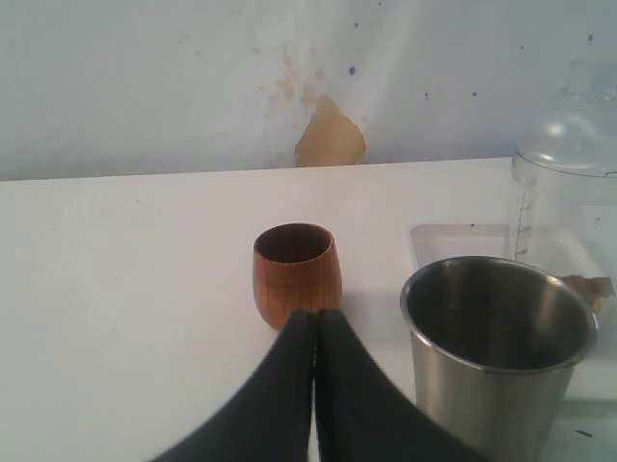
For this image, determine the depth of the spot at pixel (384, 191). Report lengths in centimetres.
63.4 centimetres

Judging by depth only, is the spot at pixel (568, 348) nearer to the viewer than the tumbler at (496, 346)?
yes

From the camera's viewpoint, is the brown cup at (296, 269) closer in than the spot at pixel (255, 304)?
yes

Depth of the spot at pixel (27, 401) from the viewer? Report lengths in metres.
0.365 metres

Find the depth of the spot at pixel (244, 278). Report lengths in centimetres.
48.0 centimetres

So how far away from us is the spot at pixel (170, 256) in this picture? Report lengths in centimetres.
52.3 centimetres

